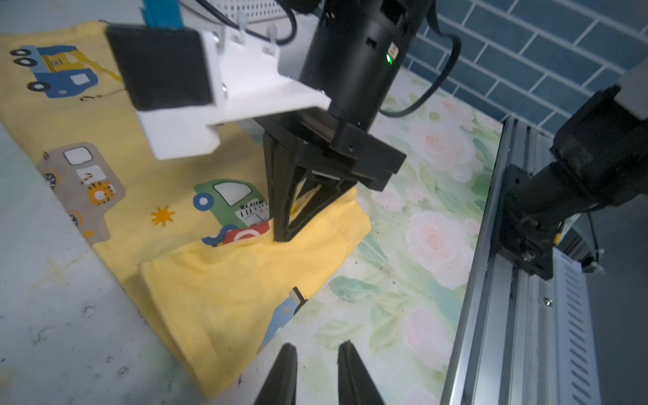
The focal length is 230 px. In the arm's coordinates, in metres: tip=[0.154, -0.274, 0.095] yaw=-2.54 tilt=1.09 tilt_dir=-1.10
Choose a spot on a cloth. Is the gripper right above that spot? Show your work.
Cloth: pixel (142, 206)
Going straight down, the gripper lands at: (288, 362)
Offset right in the picture ≈ -0.137 m
Offset up in the picture ≈ 0.108 m
Picture right, in the arm's axes = (cos(yaw), sin(yaw)) = (cos(-2.54), sin(-2.54)) = (-0.824, -0.566)
Picture up, in the arm's axes = (-sin(yaw), cos(yaw)) = (0.566, -0.824)
Move = offset right × picture right + offset up × picture up = -0.137 × (-0.824, -0.566) + 0.108 × (0.566, -0.824) = (0.174, -0.011) m
Target = tip + move = (0.154, -0.274) + (0.174, -0.011) = (0.328, -0.285) m
Distance to move = √(0.174² + (-0.011)²) = 0.174 m
Lined up (within 0.02 m)? 0.174 ≥ 0.02, so no
